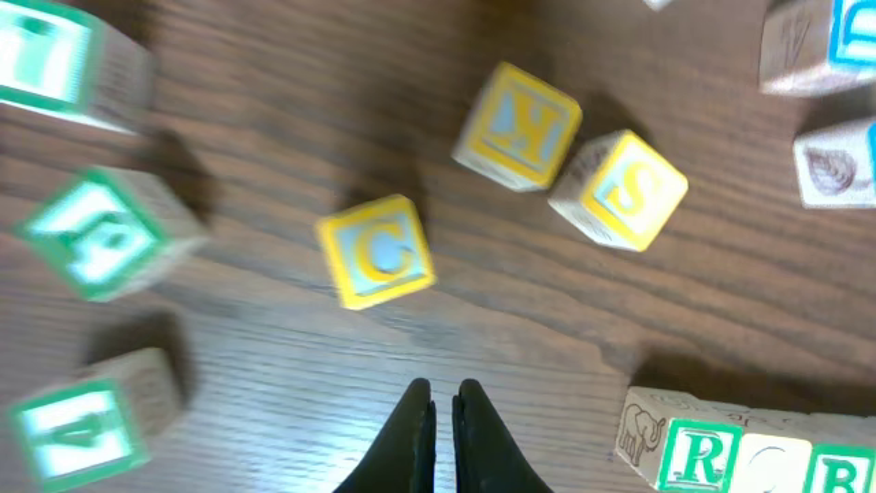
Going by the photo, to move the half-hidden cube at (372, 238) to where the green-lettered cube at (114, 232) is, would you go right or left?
left

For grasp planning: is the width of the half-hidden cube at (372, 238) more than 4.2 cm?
no

